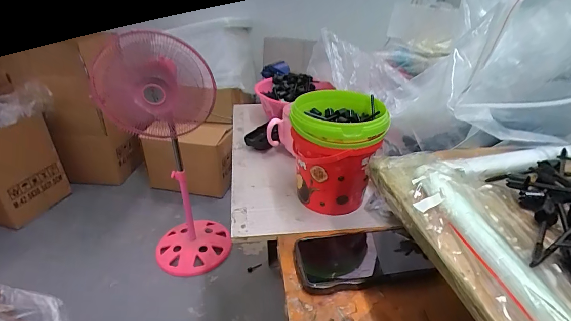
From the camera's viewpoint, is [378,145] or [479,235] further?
[378,145]

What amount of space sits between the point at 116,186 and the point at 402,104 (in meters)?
1.727

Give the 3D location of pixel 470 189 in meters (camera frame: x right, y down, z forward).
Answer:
(0.169, 0.026, 0.302)

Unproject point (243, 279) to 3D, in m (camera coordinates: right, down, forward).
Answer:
(-0.160, 0.450, 1.243)

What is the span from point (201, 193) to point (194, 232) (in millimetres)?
275

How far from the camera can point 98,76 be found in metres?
1.054

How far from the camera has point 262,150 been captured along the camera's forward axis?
0.645 meters

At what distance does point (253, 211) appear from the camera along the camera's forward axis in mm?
502

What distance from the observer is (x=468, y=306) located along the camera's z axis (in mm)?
225

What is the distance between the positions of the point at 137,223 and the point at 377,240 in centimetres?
128.9

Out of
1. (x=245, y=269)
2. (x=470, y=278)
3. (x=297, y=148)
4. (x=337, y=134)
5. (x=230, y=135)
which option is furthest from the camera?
(x=230, y=135)

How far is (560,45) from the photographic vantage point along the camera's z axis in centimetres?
47.1

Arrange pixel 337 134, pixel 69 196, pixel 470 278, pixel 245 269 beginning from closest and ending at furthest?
pixel 470 278, pixel 337 134, pixel 245 269, pixel 69 196

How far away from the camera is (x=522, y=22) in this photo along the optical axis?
48.5cm

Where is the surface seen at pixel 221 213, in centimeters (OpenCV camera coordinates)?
(-31.5, 26.5, 163.4)

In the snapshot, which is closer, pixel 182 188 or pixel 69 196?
pixel 182 188

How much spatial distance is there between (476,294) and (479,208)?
0.266ft

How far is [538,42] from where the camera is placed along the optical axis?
488 mm

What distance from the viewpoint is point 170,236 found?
139.7 cm

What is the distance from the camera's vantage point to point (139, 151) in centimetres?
173.3

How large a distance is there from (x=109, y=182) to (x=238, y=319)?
1.115 metres

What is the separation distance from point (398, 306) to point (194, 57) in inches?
31.96

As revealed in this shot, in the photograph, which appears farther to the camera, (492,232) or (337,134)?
(337,134)
